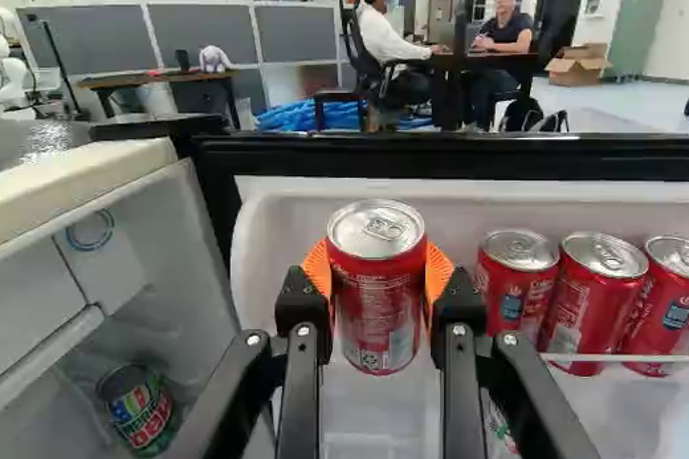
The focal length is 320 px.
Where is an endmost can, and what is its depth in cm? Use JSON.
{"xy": [374, 235], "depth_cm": 16.7}
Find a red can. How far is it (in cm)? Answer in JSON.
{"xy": [603, 268], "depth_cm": 21.5}
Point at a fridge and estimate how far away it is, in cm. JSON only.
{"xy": [147, 244], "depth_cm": 30.6}
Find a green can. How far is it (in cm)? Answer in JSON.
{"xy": [135, 397], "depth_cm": 35.4}
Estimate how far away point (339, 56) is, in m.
3.651
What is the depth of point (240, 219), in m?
0.229
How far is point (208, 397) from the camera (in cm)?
10.1
